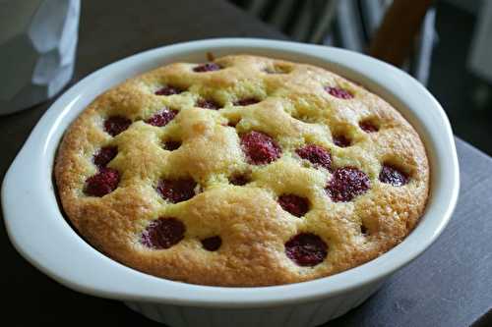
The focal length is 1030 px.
[INFO] point-to-point distance the baked raspberry @ [163, 233]–the raspberry cake @ [241, 173]: 0.058 m.
[INFO] estimated depth of the raspberry cake @ [241, 173]: 0.572 m.
[INFO] the point at [341, 100] depth value: 0.619 m.
[INFO] distance camera to the baked raspberry @ [163, 233]: 0.546 m.
[INFO] the point at [338, 177] depth value: 0.570 m.
